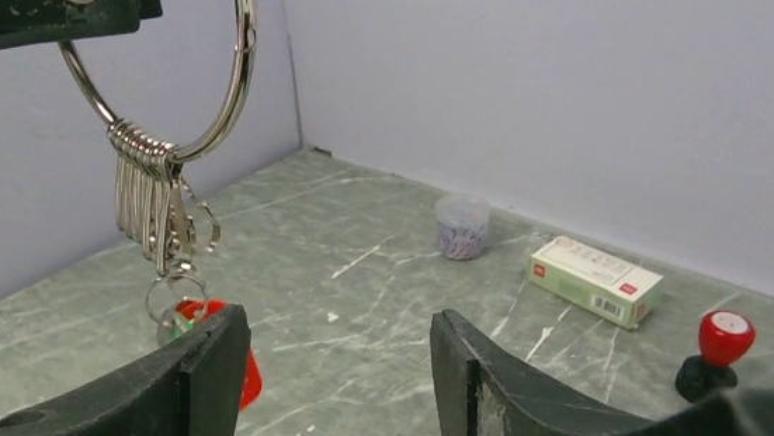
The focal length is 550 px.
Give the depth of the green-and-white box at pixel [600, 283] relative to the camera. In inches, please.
20.2 in, roughly.
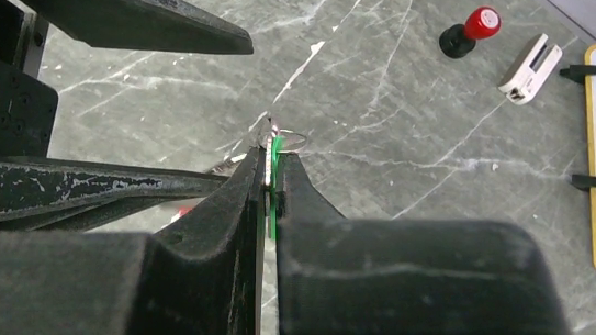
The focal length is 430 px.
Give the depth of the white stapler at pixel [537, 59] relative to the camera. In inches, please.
21.7 in, roughly.
